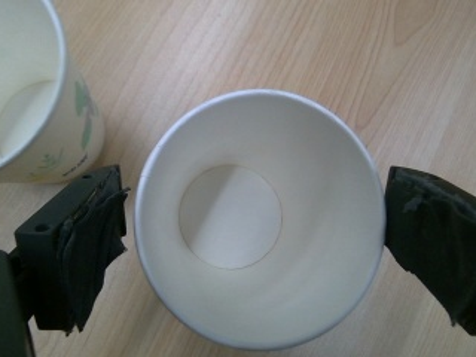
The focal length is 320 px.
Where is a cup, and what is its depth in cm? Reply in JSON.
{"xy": [261, 203], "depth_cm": 16.2}
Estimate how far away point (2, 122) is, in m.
0.167
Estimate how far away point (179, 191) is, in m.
0.147
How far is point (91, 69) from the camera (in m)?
0.174
